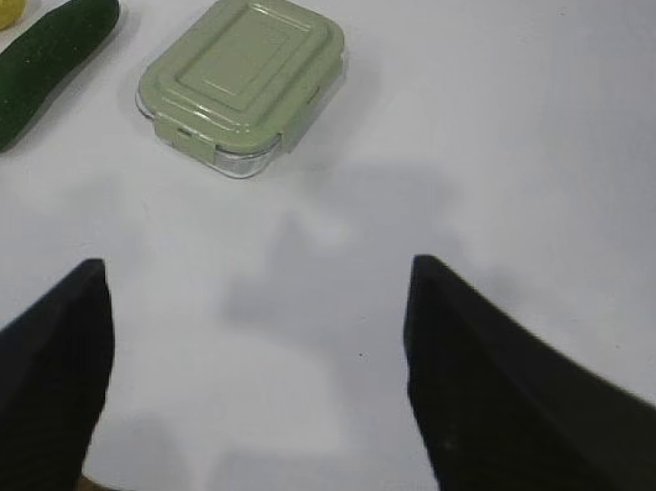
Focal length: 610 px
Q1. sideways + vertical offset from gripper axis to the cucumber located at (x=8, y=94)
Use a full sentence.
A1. To line the gripper up with the cucumber located at (x=8, y=94) in its own frame, it should move 16.2 cm to the left and 5.0 cm down.

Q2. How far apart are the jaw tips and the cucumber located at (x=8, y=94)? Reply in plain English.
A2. Straight-line range from the fingertips to the cucumber located at (x=8, y=94): 34.6 cm.

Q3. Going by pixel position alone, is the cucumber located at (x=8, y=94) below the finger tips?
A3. No.

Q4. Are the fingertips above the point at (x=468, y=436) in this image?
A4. Yes.

